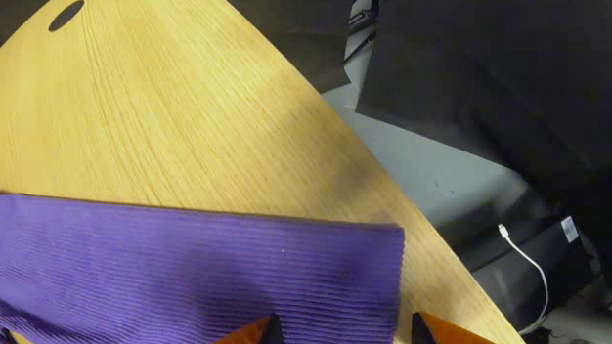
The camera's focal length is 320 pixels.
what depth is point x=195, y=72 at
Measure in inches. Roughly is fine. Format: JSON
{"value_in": 7}
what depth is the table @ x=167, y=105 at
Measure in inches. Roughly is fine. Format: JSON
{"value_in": 7}
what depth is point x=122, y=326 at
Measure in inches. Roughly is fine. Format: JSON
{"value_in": 5}
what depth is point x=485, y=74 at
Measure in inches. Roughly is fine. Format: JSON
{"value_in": 22}
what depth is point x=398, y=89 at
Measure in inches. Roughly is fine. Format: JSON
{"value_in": 33}
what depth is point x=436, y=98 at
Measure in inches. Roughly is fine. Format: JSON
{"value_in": 30}
